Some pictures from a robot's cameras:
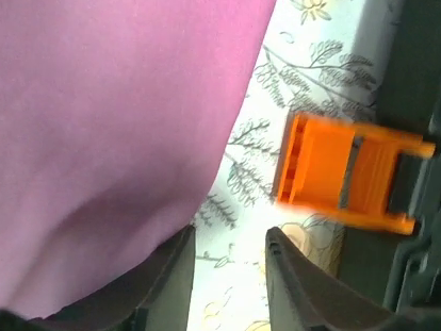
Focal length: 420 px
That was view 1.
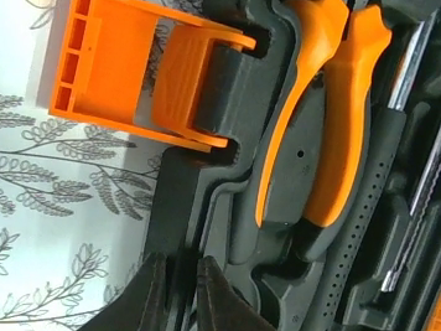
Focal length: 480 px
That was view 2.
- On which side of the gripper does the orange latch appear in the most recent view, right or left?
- Left
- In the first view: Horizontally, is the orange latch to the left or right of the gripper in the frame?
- Right
